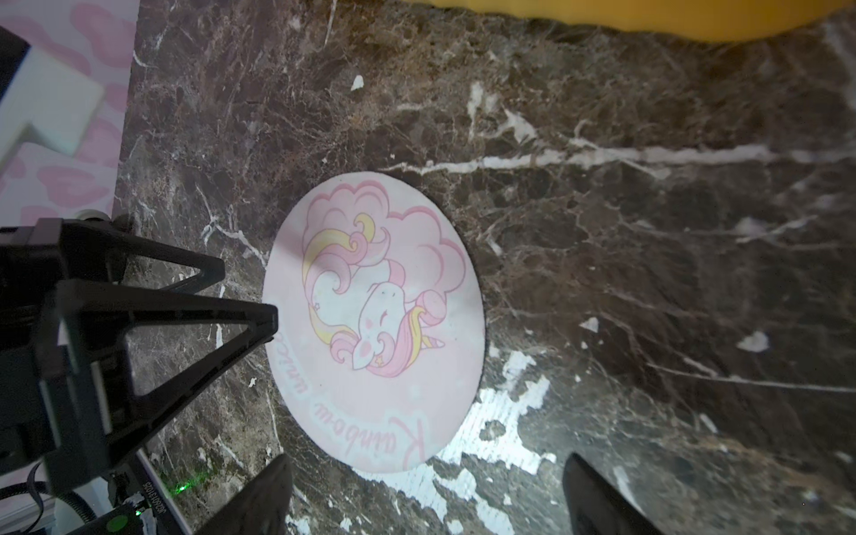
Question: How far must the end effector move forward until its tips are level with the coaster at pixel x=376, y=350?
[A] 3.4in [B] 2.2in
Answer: A

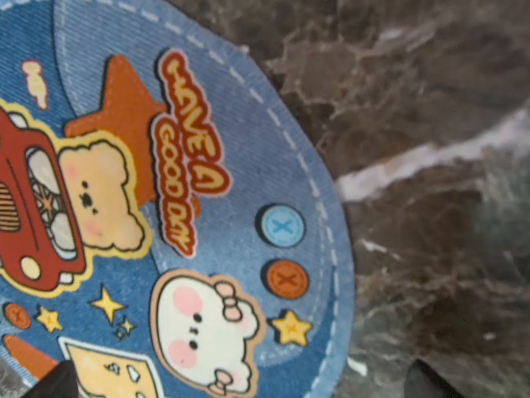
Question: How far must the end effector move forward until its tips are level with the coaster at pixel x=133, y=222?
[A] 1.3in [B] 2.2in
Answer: A

